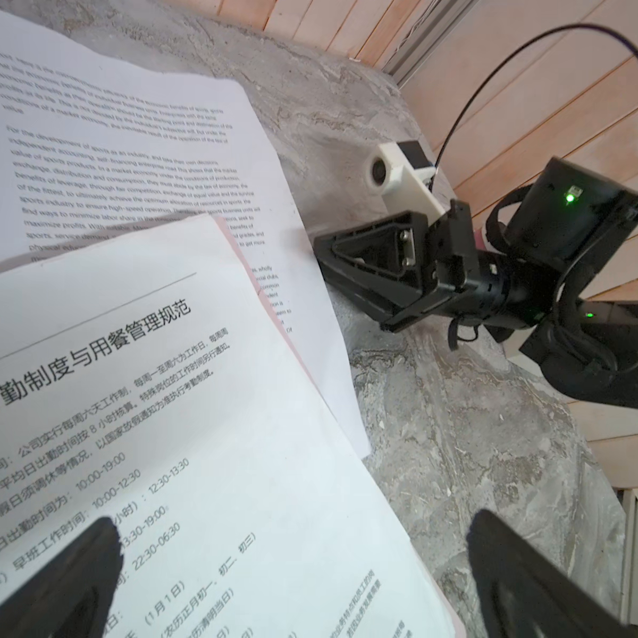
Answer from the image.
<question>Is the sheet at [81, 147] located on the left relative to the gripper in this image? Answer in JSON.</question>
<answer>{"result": true}</answer>
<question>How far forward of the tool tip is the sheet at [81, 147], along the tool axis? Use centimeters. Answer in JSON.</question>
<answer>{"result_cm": 18}</answer>
